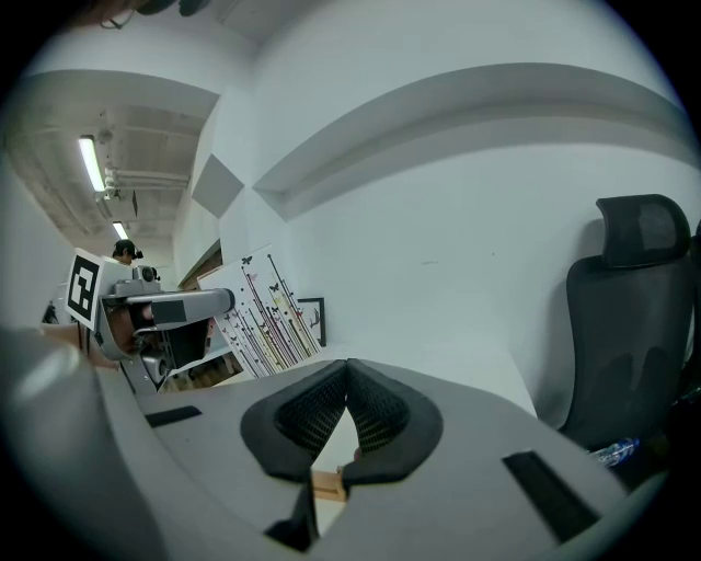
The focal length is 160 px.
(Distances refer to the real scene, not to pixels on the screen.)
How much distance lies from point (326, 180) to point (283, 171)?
167mm

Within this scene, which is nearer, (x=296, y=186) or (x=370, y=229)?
(x=370, y=229)

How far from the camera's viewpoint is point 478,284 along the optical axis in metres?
0.368

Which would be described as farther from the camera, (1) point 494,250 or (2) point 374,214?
(2) point 374,214

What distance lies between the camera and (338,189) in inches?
21.08

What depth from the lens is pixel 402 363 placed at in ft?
1.419

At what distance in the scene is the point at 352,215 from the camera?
52.6 centimetres

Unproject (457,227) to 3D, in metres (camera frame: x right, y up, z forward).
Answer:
(0.273, 0.134, 0.376)

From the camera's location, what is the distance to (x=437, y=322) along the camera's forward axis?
1.426ft

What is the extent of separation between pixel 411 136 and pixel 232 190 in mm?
714

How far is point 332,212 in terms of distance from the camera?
0.565 m

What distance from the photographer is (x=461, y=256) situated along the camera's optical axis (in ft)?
1.253

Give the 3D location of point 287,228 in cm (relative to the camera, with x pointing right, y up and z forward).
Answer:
(-28.6, 22.7, 69.8)

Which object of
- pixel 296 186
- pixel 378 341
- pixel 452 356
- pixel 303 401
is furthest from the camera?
pixel 296 186

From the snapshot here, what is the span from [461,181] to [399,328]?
1.495 feet

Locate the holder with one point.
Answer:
(325, 482)

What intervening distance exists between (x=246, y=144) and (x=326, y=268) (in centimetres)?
67.1

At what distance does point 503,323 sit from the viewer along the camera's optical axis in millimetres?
339
